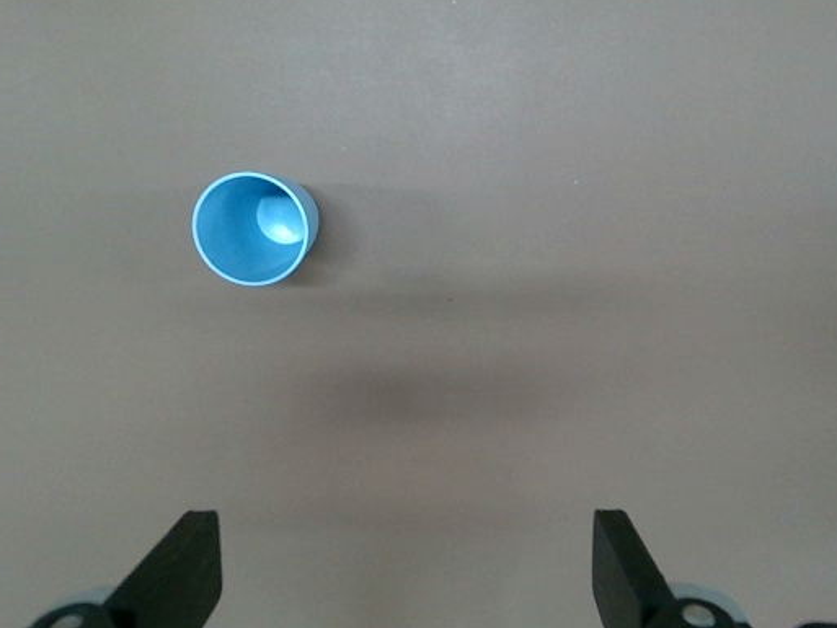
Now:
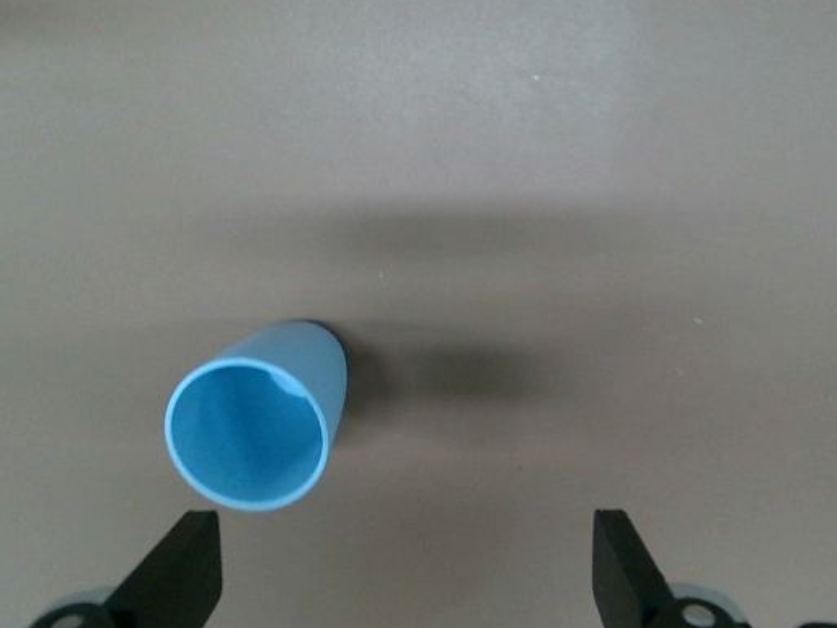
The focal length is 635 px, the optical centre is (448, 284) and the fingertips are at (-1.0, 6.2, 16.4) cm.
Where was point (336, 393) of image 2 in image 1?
[313, 223]
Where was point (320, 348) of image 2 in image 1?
[299, 191]
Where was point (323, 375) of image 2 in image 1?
[302, 201]
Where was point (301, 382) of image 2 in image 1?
[294, 195]
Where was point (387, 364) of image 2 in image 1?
[350, 219]
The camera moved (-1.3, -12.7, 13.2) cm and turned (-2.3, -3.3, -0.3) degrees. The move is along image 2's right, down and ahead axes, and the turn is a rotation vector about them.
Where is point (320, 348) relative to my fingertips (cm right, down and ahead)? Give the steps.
Match in image 1: (299, 191)
Lens distortion: small
With the camera's turn undone = (299, 191) rotated by (2.3, 3.3, 0.3) degrees = (337, 165)
Disparity in y = 165 - 348 = -183 px
Pixels from centre = 165 - 284 = -119 px
Depth = (focal length * move down - pixels from centre * move ahead) / disparity = (635 * (-12.7) - (-119) * 13.2) / (-183) = (-8064.5 - (-1570.8)) / (-183) = -6493.7 / (-183) = 35.5 cm
Right of the camera = (x - centre x) * depth / focal length = (320 - 448) * 35.5 / 635 = -7.2 cm
Down from the camera = (y - centre y) * depth / focal length = (348 - 284) * 35.5 / 635 = 3.6 cm
From the fingertips = (right, down, depth) - fingertips = (-7.2, 3.6, 35.5) - (-1.0, 6.2, 16.4) = (-6.2, -2.6, 19.1) cm
Between the fingers? no
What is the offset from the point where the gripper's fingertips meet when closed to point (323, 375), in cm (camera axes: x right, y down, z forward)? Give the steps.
Match in image 1: (302, 201)
Lens distortion: small
With the camera's turn undone = (302, 201) rotated by (2.3, 3.3, 0.3) degrees = (340, 175)
Disparity in y = 175 - 375 = -200 px
Pixels from centre = 175 - 284 = -109 px
Depth = (focal length * move down - pixels from centre * move ahead) / disparity = (635 * (-12.7) - (-109) * 13.2) / (-200) = (-8064.5 - (-1438.8)) / (-200) = -6625.7 / (-200) = 33.1 cm
Right of the camera = (x - centre x) * depth / focal length = (323 - 448) * 33.1 / 635 = -6.5 cm
Down from the camera = (y - centre y) * depth / focal length = (375 - 284) * 33.1 / 635 = 4.7 cm
From the fingertips = (right, down, depth) - fingertips = (-6.5, 4.7, 33.1) - (-1.0, 6.2, 16.4) = (-5.5, -1.5, 16.7) cm
Between the fingers? no
